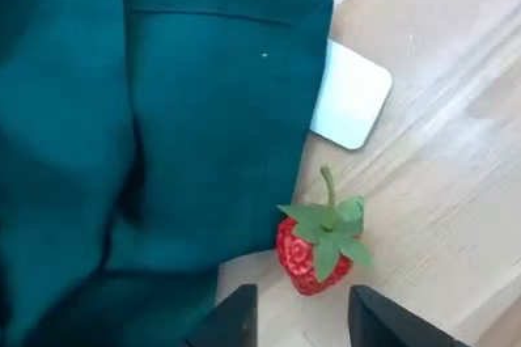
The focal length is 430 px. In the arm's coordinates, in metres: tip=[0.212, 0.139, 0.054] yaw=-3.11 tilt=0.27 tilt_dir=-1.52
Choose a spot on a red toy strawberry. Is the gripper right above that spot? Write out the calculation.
Red toy strawberry: at (320, 248)
Spot straight below the gripper: (302, 277)
Offset right in the image ≈ 0.006 m
Offset up in the image ≈ 0.011 m
Image right, in the arm's axes = (cos(yaw), sin(yaw)) = (cos(-3.11), sin(-3.11)) = (-1.000, -0.032)
Image up, in the arm's axes = (-sin(yaw), cos(yaw)) = (0.032, -1.000)
Move = offset right × image right + offset up × image up = 0.006 × (-1.000, -0.032) + 0.011 × (0.032, -1.000) = (-0.006, -0.011) m
Goal = tip + move = (0.212, 0.139) + (-0.006, -0.011) = (0.206, 0.128) m
Length of the move = √((-0.006)² + (-0.011)²) = 0.013 m
Lined up (within 0.02 m)? 0.013 < 0.02, so yes
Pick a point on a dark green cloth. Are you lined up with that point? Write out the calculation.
Dark green cloth: at (79, 122)
Spot straight below the gripper: (302, 277)
Offset right in the image ≈ -0.084 m
Offset up in the image ≈ 0.058 m
Image right, in the arm's axes = (cos(yaw), sin(yaw)) = (cos(-3.11), sin(-3.11)) = (-1.000, -0.032)
Image up, in the arm's axes = (-sin(yaw), cos(yaw)) = (0.032, -1.000)
Move = offset right × image right + offset up × image up = -0.084 × (-1.000, -0.032) + 0.058 × (0.032, -1.000) = (0.086, -0.055) m
Goal = tip + move = (0.212, 0.139) + (0.086, -0.055) = (0.298, 0.084) m
Length of the move = √(0.086² + (-0.055)²) = 0.102 m
Lined up (within 0.02 m)? 0.102 ≥ 0.02, so no
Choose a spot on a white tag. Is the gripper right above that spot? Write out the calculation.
White tag: at (355, 80)
Spot straight below the gripper: (302, 277)
Offset right in the image ≈ 0.023 m
Offset up in the image ≈ 0.076 m
Image right, in the arm's axes = (cos(yaw), sin(yaw)) = (cos(-3.11), sin(-3.11)) = (-1.000, -0.032)
Image up, in the arm's axes = (-sin(yaw), cos(yaw)) = (0.032, -1.000)
Move = offset right × image right + offset up × image up = 0.023 × (-1.000, -0.032) + 0.076 × (0.032, -1.000) = (-0.021, -0.077) m
Goal = tip + move = (0.212, 0.139) + (-0.021, -0.077) = (0.191, 0.062) m
Length of the move = √((-0.021)² + (-0.077)²) = 0.080 m
Lined up (within 0.02 m)? 0.080 ≥ 0.02, so no
